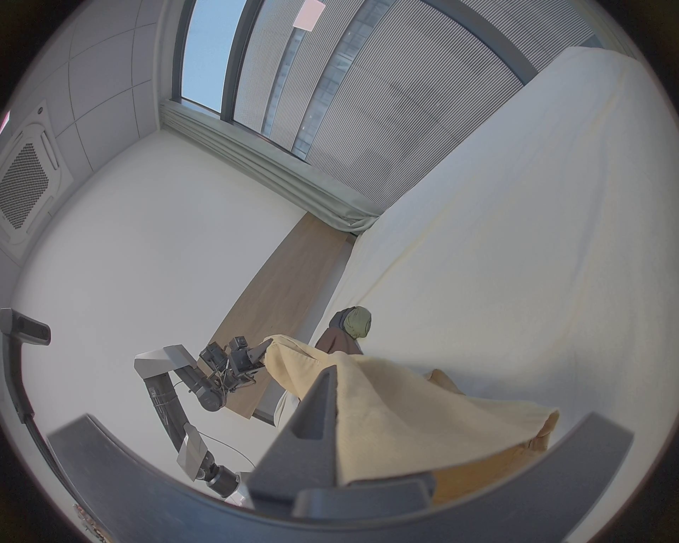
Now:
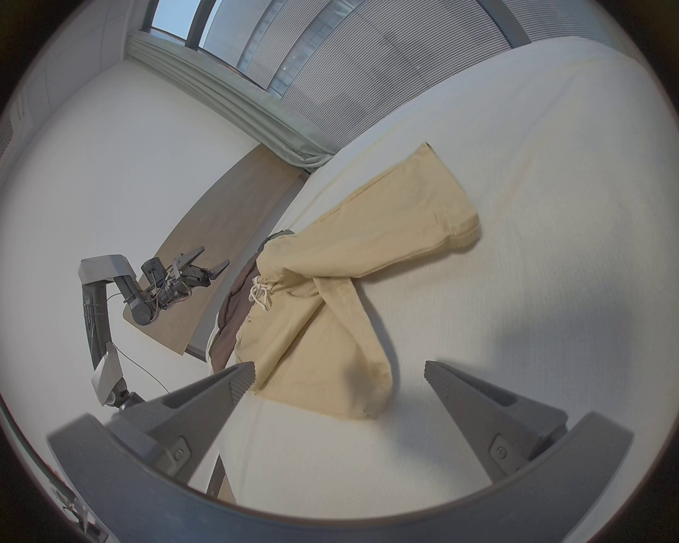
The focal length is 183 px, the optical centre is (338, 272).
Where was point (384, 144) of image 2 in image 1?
[446, 225]
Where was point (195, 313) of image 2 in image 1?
[263, 379]
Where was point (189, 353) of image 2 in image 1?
[257, 417]
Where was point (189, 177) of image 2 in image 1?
[246, 249]
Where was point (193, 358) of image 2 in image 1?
[263, 423]
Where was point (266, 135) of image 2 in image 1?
[312, 204]
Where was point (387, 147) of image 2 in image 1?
[452, 231]
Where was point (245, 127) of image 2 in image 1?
[292, 198]
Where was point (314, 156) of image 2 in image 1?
[360, 220]
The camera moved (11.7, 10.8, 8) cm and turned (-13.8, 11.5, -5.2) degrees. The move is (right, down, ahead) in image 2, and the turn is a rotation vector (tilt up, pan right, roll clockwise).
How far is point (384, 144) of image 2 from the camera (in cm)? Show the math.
Same point in image 1: (446, 225)
Lens distortion: too large to triangulate
Depth ~ 42.3 cm
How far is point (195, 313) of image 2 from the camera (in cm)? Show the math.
Same point in image 1: (263, 379)
Lens distortion: too large to triangulate
Depth ~ 78.3 cm
